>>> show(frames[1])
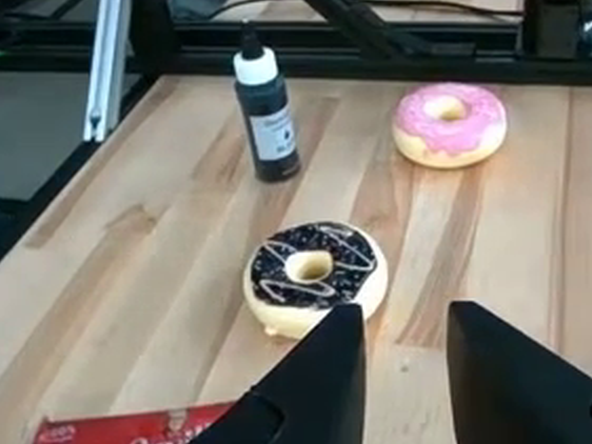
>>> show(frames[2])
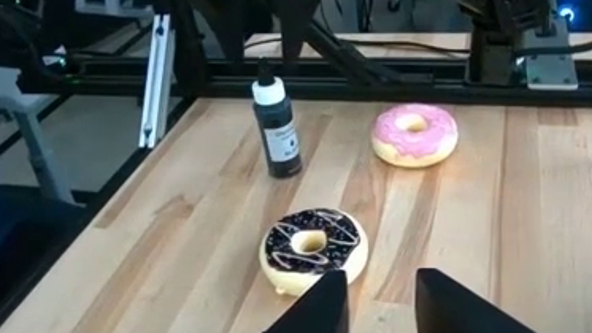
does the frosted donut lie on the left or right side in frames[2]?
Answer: Right.
